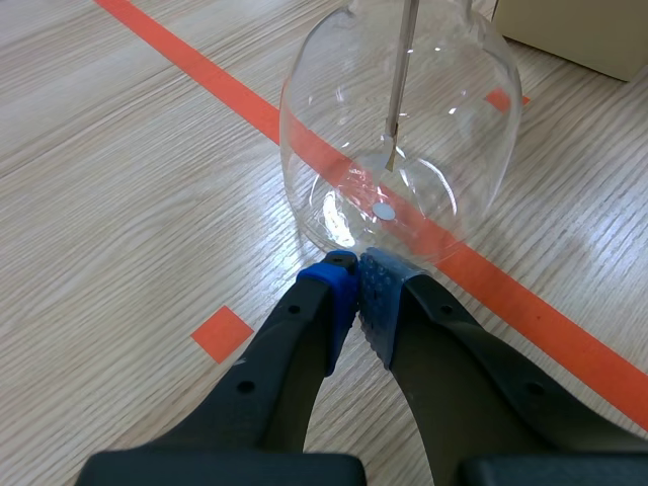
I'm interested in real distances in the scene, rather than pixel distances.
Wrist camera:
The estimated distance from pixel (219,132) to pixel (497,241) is 0.170 m.
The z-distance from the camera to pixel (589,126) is 0.227 m.
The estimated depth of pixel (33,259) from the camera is 0.199 m.
